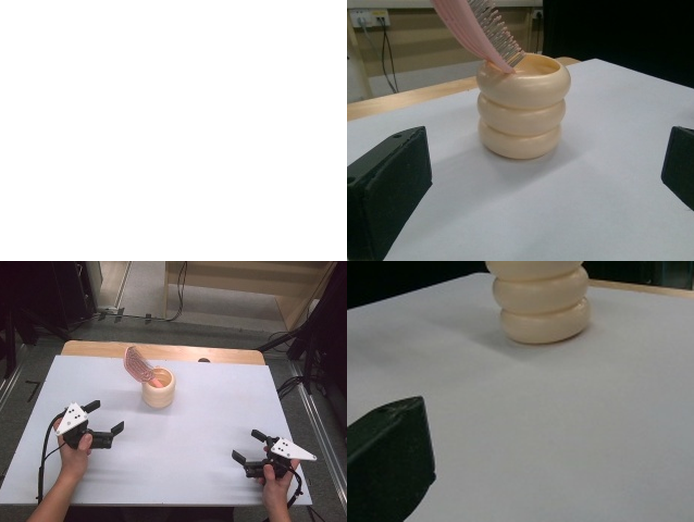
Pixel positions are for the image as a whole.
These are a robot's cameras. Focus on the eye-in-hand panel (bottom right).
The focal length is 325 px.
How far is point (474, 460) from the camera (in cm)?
20.8
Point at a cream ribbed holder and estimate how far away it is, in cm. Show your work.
Position in the image: (538, 287)
Edge pixels: (493, 290), (587, 286)
Span in the image = sqrt((587 - 493)**2 + (290 - 286)**2) = 94 px
Physical span ~ 9.5 cm
Distance from the camera = focal length * physical span / span in the image = 325 * 9.5 / 94 = 32.8 cm
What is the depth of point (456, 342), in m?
0.378
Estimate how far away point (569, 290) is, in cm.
31.7
